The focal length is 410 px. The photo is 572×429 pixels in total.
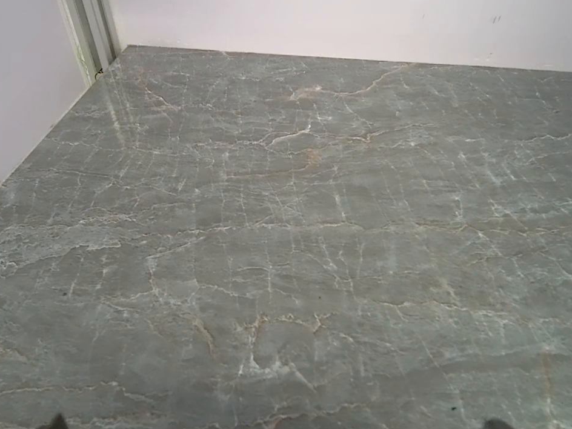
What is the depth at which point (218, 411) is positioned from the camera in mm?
185

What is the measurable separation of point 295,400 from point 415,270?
0.100 meters

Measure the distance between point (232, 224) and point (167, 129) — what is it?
0.394ft

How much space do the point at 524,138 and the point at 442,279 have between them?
16.0 cm

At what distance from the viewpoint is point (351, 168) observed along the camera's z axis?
0.303 metres

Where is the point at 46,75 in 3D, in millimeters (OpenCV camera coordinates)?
(-234, -126, 385)

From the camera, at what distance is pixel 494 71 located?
0.403 meters

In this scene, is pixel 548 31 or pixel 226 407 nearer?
pixel 226 407

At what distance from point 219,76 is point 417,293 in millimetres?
271

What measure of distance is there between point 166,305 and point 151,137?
0.510 feet

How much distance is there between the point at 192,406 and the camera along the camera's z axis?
18.5 centimetres

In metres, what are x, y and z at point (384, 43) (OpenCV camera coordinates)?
(0.097, -0.159, 0.415)

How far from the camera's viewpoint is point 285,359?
202 millimetres

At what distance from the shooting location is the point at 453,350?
208 millimetres

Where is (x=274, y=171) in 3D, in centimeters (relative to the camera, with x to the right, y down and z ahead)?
(-0.9, -2.9, 29.9)

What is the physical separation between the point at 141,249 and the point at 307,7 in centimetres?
28.3

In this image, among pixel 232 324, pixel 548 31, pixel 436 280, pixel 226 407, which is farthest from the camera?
pixel 548 31

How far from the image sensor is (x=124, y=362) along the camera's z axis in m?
0.199

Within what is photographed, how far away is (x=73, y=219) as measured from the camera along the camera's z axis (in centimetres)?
26.4

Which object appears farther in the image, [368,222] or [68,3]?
[68,3]

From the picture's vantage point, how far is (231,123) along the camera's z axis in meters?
0.341

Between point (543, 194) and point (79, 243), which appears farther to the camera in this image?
point (543, 194)

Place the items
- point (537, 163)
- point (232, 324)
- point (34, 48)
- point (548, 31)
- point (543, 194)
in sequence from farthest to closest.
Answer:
point (548, 31) → point (34, 48) → point (537, 163) → point (543, 194) → point (232, 324)
